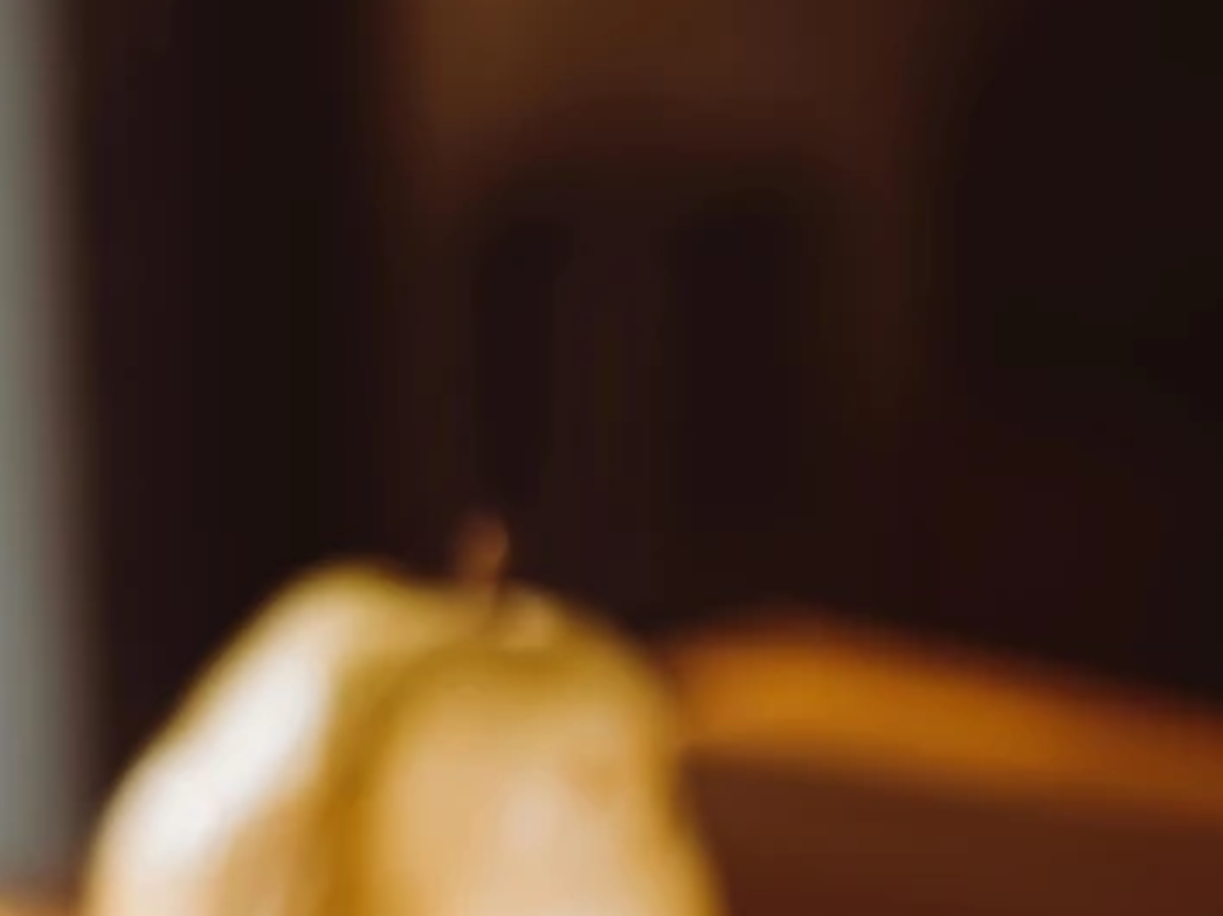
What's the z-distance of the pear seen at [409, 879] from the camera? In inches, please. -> 21.1 inches.
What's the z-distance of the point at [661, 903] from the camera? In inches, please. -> 21.9 inches.
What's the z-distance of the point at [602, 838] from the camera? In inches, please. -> 21.7 inches.
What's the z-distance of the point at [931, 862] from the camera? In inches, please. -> 28.0 inches.
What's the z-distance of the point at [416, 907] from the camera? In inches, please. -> 21.1 inches.
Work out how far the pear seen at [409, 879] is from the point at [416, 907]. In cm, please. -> The distance is about 0.4 centimetres.
